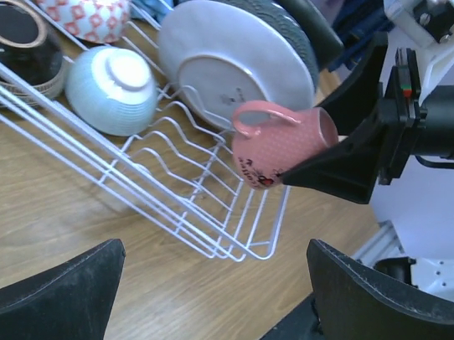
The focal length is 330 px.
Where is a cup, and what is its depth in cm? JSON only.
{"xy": [268, 148], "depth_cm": 30.3}
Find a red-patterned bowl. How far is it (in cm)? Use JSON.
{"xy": [96, 21], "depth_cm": 38.9}
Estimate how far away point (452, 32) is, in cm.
19.4
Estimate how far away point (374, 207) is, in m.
0.847
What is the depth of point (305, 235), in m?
0.610
